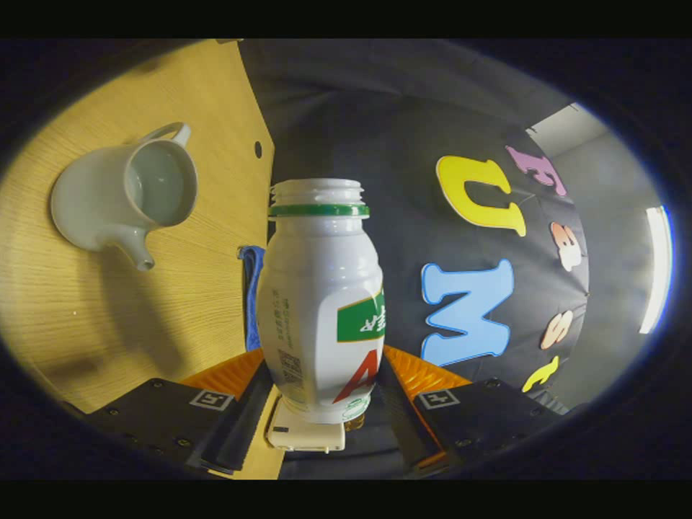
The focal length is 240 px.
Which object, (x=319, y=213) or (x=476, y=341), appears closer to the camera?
(x=319, y=213)

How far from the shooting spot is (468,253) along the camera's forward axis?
562 mm

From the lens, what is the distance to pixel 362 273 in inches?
3.46

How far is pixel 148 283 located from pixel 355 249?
0.477ft

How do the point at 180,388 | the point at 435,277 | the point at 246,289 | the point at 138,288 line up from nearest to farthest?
the point at 180,388, the point at 138,288, the point at 246,289, the point at 435,277

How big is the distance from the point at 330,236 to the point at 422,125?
76.9 centimetres

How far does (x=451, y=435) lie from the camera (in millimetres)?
48

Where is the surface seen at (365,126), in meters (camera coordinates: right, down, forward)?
(0.072, -0.459, 0.617)

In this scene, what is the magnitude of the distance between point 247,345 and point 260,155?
1.337ft

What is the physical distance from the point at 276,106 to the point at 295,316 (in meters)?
0.699

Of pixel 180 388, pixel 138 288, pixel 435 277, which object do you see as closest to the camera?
pixel 180 388

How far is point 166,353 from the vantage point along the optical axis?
0.126 metres

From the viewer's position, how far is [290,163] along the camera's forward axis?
60.5 cm

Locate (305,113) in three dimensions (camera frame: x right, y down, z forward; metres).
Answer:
(-0.101, -0.509, 0.589)

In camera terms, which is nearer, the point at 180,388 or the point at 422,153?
the point at 180,388

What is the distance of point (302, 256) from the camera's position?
8.2cm

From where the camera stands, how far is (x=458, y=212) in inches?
23.49

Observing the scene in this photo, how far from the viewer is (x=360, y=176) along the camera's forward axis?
2.042 ft

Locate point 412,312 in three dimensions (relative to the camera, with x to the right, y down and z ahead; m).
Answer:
(0.160, 0.136, 0.530)

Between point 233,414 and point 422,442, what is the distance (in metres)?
0.068

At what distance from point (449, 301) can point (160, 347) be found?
0.568 metres

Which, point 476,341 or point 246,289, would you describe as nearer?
point 246,289

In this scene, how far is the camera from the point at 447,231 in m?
0.569
